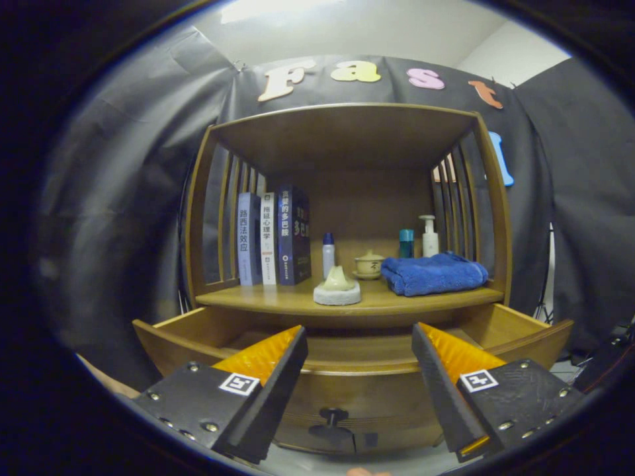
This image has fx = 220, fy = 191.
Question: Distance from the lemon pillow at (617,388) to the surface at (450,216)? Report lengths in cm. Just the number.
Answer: Not in frame.

Question: How far does the square black-and-white tag at (238,383) lie from the point of view of this shot? Report lengths in cm. Just the number.
Answer: 6.5

Question: The surface at (340,341) vs the surface at (315,107): is the first one farther from the camera?
Answer: Yes.

Question: The surface at (285,351) and the surface at (238,264): which one is nearer to the camera?
Answer: surface at (285,351)

